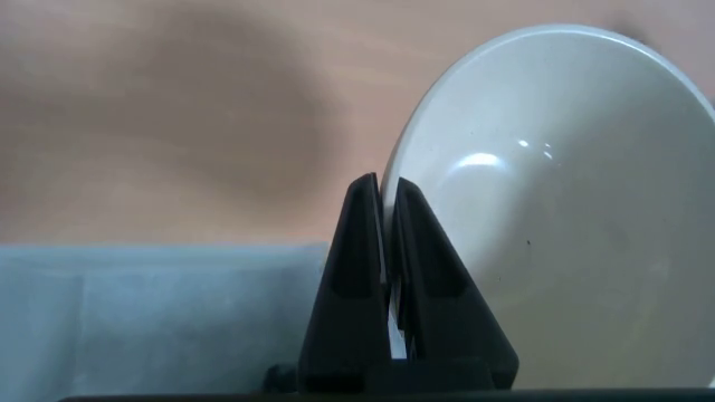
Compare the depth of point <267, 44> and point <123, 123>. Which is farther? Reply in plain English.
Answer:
Point <267, 44>.
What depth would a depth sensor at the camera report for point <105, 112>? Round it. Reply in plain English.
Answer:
0.24 m.
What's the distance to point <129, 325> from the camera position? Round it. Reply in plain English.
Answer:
Point <129, 325> sits about 0.85 m away.
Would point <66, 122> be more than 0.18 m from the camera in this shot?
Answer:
yep
